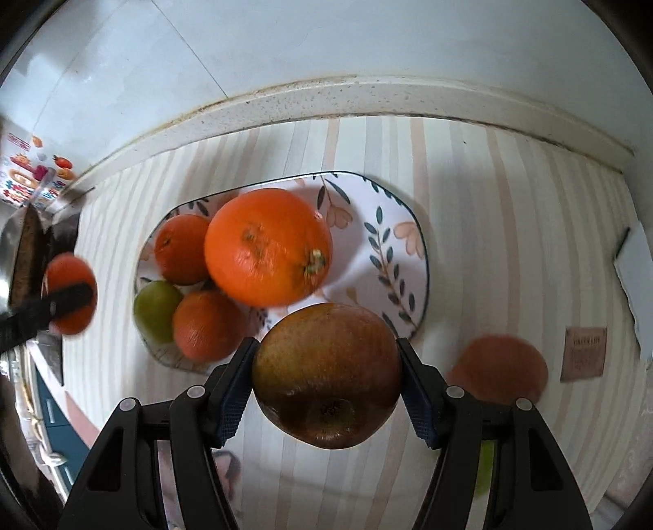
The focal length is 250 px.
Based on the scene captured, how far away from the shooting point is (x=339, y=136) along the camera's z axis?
22.4cm

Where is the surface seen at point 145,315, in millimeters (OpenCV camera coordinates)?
(-142, 30, 162)

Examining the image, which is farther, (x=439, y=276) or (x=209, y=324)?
(x=439, y=276)

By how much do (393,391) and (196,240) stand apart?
174mm

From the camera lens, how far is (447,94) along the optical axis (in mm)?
174

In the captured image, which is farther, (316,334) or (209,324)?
(209,324)

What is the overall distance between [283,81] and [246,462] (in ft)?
1.23

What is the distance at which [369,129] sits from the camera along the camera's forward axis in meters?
0.22

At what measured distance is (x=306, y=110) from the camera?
0.23 m

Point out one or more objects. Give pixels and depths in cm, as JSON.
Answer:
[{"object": "apple", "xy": [326, 374], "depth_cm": 7.4}]

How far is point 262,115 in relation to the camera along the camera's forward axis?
0.782 feet

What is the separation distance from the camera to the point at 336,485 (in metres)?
0.16

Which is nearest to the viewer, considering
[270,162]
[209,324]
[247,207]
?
[247,207]

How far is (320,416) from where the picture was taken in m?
0.07

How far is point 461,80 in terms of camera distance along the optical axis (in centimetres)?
15.9

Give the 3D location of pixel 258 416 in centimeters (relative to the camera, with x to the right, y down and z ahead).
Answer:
(-5.7, 11.9, 18.7)

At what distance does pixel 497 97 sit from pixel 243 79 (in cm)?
25.8

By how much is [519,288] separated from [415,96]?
19.9 cm
